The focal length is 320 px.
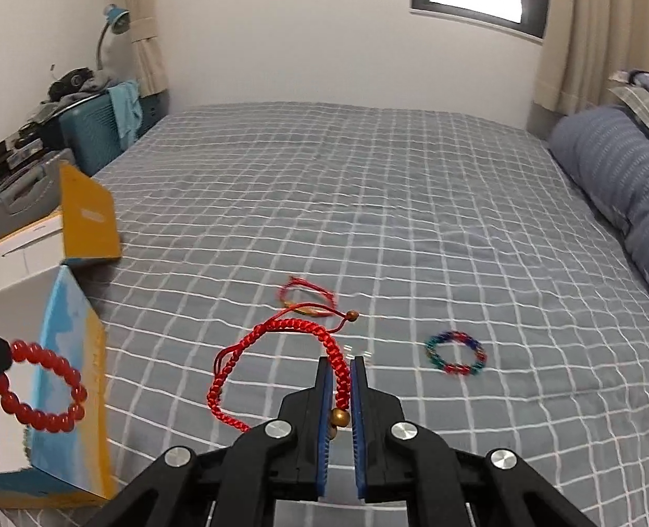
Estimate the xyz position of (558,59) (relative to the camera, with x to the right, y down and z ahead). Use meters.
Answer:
(0.743, -0.699, 0.679)

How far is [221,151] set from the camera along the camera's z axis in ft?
2.878

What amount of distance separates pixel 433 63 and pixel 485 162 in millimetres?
443

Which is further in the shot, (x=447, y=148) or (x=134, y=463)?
(x=447, y=148)

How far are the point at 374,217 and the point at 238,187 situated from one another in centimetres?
31.8

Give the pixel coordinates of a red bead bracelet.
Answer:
(41, 392)

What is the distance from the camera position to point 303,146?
2.851 feet

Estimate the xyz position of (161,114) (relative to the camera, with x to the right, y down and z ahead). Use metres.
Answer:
(-0.723, -0.666, 1.176)

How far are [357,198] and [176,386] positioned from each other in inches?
18.85

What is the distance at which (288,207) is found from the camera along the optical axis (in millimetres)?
609

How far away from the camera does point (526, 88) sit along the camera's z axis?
2.911ft

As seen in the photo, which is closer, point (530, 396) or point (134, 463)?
point (134, 463)

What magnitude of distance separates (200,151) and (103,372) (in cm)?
76.4

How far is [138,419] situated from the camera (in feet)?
0.866

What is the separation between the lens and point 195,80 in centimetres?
109.2

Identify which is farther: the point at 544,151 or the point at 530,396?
the point at 544,151

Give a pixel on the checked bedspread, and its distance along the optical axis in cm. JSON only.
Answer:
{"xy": [440, 220], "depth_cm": 57.8}

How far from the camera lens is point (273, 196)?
648 mm

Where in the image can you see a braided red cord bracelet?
(278, 355)

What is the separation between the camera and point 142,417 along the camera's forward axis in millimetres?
266
